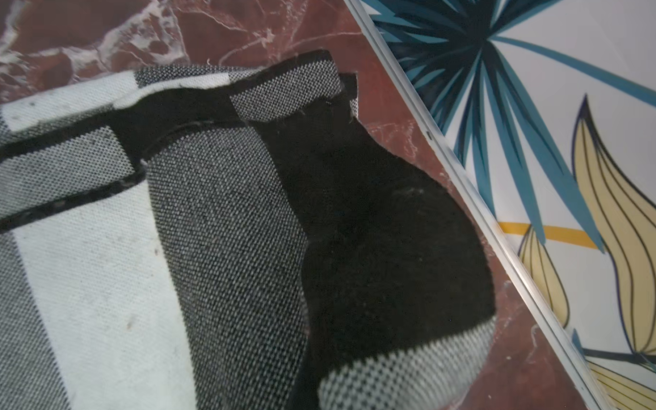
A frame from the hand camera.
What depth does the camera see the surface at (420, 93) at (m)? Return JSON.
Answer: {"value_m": 0.291}
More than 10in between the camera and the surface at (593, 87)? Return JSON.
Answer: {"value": false}
